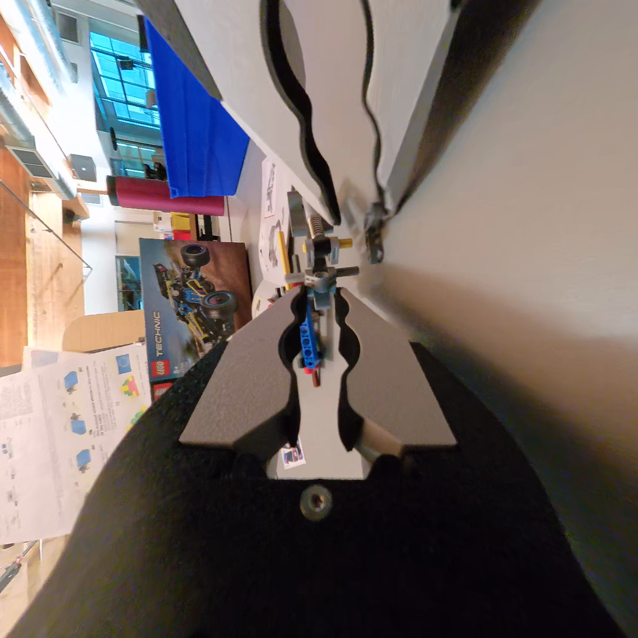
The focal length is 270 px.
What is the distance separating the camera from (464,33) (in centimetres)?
8.9

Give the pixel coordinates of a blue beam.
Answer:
(308,340)

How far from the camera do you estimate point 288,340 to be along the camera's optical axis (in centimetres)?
10.1

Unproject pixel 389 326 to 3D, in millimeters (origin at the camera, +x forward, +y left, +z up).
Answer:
(104, -28, -3)

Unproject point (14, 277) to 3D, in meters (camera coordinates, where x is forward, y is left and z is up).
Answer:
(4.207, 4.792, 0.650)

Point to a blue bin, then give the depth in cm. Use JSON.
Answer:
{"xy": [196, 131], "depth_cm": 32.3}

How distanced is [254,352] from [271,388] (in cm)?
1.8

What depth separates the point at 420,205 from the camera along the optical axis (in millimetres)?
110

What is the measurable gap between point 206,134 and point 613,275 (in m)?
0.40

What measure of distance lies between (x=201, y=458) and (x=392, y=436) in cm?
4.5

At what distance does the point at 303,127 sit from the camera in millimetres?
89

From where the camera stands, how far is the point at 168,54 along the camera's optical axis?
23.4 cm

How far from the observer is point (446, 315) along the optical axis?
0.10m

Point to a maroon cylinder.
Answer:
(165, 196)

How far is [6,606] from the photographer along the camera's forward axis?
138.20 inches

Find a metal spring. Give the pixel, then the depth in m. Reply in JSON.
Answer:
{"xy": [314, 224], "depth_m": 0.134}

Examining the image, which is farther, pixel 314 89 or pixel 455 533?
pixel 314 89

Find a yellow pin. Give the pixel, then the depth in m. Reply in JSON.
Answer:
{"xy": [345, 242], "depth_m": 0.128}

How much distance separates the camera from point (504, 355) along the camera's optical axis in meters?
0.09

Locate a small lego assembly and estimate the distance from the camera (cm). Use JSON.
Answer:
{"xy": [319, 272], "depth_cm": 13.5}

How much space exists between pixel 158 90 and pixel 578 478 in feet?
1.31

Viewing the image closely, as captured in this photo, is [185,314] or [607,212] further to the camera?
[185,314]

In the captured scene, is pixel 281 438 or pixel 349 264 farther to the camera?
pixel 349 264
